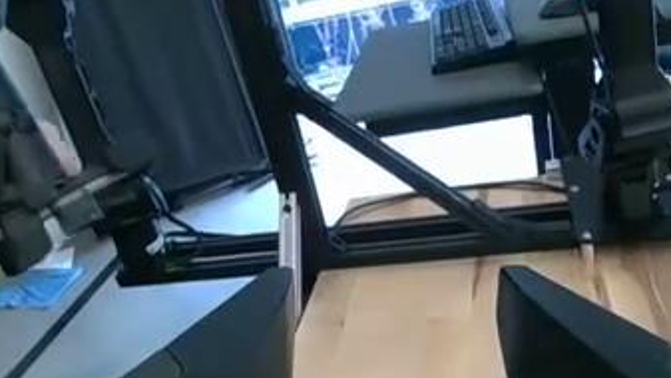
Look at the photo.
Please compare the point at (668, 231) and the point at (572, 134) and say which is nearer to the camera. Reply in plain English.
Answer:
Comparing how far the point at (668, 231) and the point at (572, 134) are from the camera, the nearer is the point at (668, 231).
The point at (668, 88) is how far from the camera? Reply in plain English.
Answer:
The point at (668, 88) appears at a camera distance of 60.9 cm.
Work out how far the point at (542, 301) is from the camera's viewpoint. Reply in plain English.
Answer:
Measured from the camera, the point at (542, 301) is 8.9 cm away.
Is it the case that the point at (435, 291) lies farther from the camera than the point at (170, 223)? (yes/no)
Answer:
No
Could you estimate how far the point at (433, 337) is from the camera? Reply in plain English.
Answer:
From where the picture was taken, the point at (433, 337) is about 63.6 cm away.
